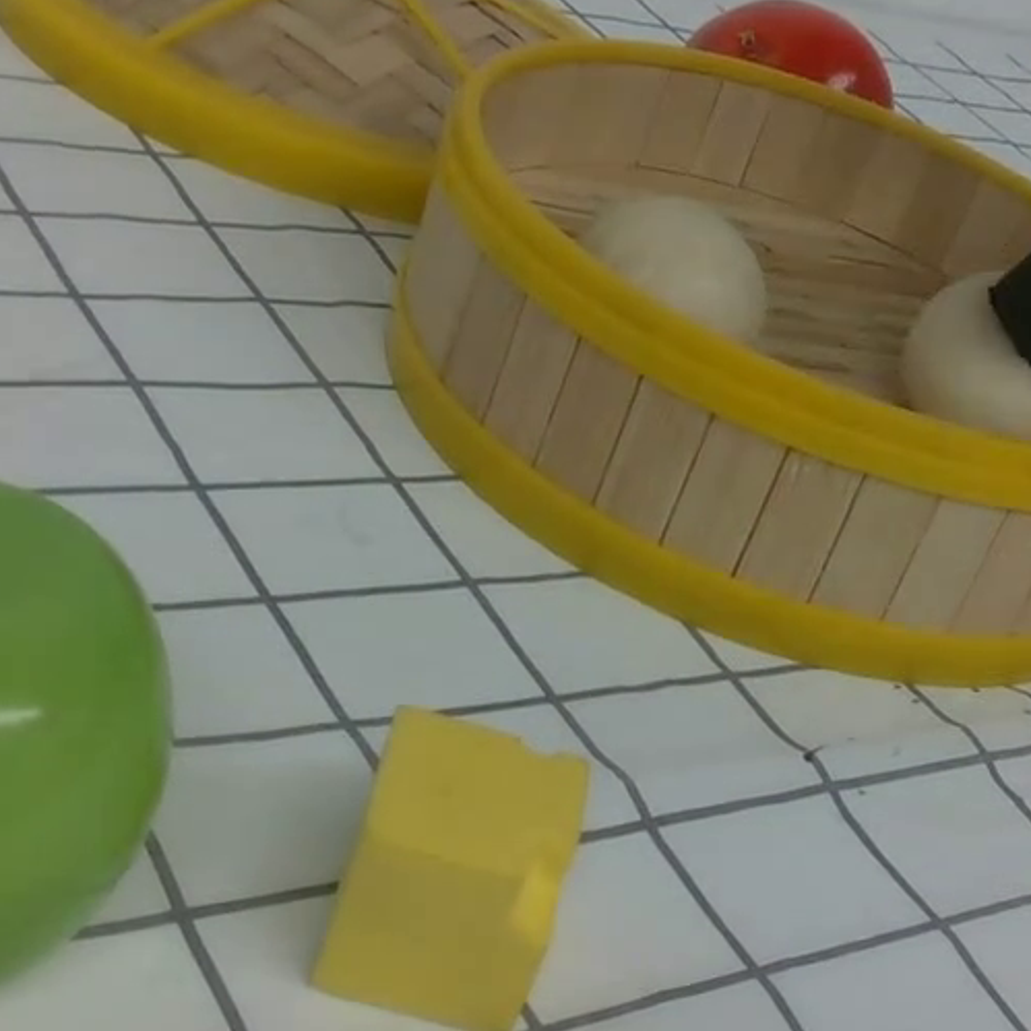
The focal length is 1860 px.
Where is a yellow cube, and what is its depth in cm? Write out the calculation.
Pixel: (436, 941)
Endpoints: (411, 1015), (502, 734)
Apparent size = sqrt((502 - 411)^2 + (1015 - 734)^2) = 295 px
Real size ≈ 4.8 cm
Distance from the camera = focal length * real size / apparent size = 1860 * 4.8 / 295 = 30.3 cm
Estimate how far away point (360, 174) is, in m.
0.530
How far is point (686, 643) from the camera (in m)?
0.423
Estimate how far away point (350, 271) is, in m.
0.504
